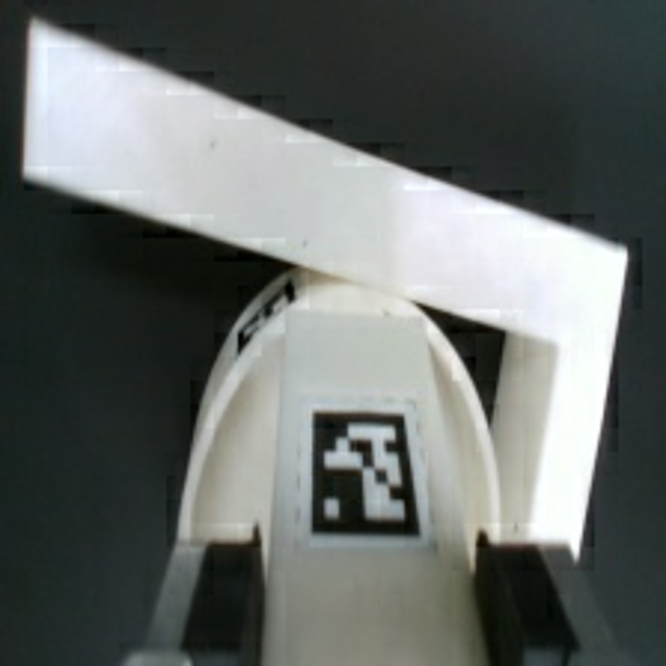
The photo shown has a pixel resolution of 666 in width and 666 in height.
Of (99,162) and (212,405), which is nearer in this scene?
(99,162)

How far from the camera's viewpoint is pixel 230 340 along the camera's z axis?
6.05 inches

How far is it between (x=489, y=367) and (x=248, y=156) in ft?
0.33

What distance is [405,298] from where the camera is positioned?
138mm

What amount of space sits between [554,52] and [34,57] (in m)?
0.16

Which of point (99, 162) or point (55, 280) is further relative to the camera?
point (55, 280)

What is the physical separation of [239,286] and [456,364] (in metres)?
0.07

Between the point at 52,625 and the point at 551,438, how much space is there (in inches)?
6.74

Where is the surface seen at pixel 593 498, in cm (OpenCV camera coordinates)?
(10.3, 3.9, 19.1)

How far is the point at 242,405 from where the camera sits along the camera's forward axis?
15.1 centimetres

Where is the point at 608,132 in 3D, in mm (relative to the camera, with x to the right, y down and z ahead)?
(98, -40, 171)

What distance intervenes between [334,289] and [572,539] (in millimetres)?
93

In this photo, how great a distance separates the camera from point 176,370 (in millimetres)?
157

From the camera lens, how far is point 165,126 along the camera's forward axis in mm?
119

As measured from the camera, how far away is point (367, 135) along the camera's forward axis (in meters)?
0.16

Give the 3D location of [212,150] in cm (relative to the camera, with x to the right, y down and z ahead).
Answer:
(-3.2, -2.6, 12.2)

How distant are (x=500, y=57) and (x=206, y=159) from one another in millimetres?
102

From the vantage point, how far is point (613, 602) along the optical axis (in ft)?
0.65

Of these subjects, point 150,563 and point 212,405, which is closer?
point 212,405

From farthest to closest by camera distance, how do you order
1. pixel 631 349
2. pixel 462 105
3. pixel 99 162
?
pixel 631 349 > pixel 462 105 > pixel 99 162

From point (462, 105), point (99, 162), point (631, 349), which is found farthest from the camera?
point (631, 349)

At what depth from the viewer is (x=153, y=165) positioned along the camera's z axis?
120 millimetres

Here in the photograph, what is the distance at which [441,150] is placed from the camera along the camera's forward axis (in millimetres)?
162
